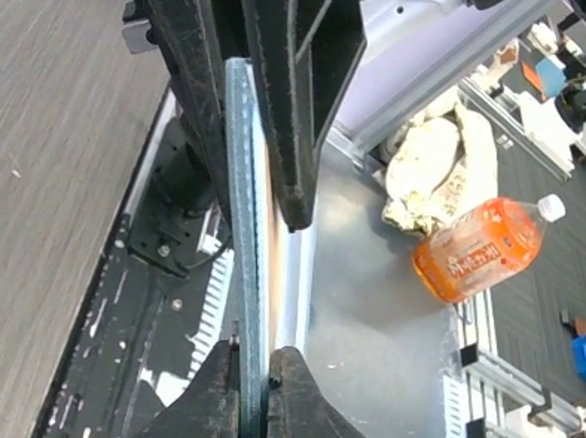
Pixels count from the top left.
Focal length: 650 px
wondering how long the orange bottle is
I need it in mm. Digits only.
205

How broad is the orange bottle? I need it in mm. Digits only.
96

